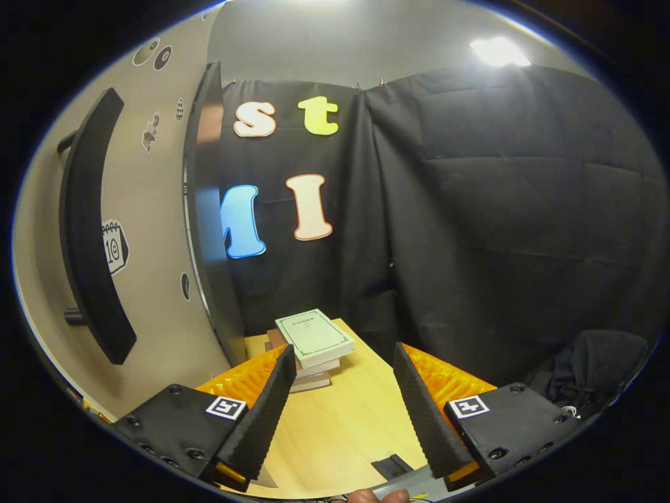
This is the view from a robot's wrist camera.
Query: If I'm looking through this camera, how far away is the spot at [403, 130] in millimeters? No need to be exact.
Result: 836 millimeters
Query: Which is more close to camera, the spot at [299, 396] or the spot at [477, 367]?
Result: The spot at [299, 396]
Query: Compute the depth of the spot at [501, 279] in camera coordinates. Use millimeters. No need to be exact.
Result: 636 millimeters
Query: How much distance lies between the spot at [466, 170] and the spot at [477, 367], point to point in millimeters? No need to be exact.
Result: 929 millimeters
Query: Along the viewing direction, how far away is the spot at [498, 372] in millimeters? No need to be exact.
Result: 624 millimeters
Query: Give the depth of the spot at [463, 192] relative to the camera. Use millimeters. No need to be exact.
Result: 702 millimeters
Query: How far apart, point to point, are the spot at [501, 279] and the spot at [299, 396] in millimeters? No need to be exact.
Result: 799 millimeters
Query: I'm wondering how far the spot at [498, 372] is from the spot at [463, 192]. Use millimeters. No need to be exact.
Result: 873 millimeters
